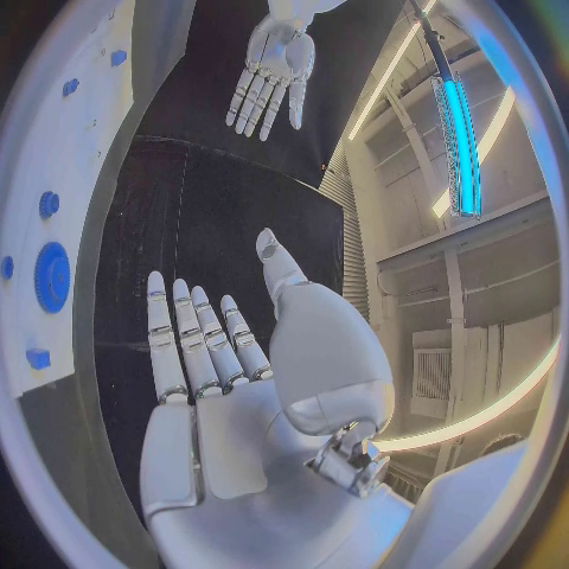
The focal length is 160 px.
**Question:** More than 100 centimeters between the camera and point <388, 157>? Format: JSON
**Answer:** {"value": true}

